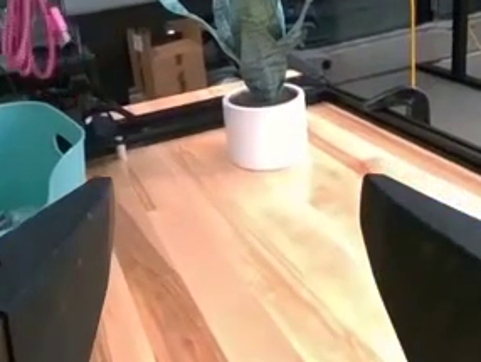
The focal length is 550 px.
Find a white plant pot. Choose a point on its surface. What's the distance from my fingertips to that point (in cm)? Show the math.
Where the fingertips would meet: at (244, 193), depth ≈ 10.9 cm
White plant pot: at (266, 128), depth ≈ 59.3 cm
Ahead = object depth − fingertip depth = 59.3 − 10.9 = 48.4 cm
Right of the fingertips ≈ 7.1 cm
Down from the fingertips ≈ 1.2 cm
Total distance = √(ahead² + right² + down²) = √(48.4² + 7.1² + 1.2²) = 48.9 cm
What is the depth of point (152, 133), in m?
0.72
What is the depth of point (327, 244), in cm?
46.4
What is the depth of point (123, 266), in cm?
47.0
